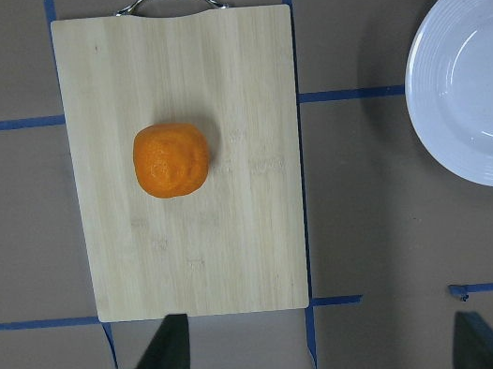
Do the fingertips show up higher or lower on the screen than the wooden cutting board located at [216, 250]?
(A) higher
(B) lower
(B)
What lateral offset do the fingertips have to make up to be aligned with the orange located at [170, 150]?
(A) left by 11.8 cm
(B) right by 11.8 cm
(A)
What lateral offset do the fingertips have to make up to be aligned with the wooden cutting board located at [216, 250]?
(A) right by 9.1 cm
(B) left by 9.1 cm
(B)
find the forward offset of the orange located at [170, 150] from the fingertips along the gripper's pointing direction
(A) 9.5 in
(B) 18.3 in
(A)
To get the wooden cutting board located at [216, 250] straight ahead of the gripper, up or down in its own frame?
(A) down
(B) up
(A)
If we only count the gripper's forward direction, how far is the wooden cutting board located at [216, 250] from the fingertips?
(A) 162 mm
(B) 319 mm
(B)
